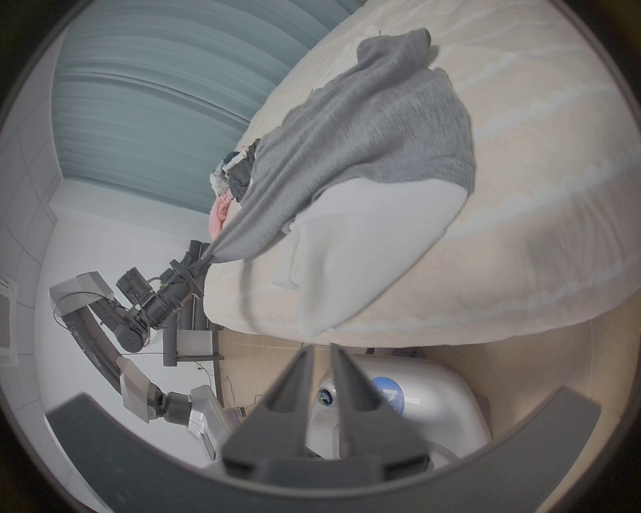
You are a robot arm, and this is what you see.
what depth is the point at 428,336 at 13.6 cm
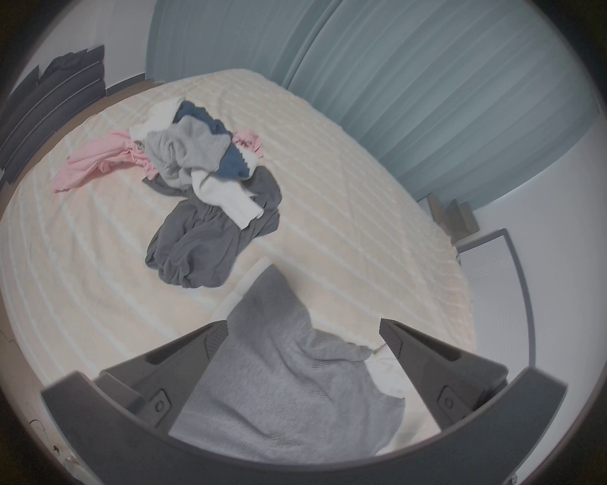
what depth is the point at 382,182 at 73.8 cm
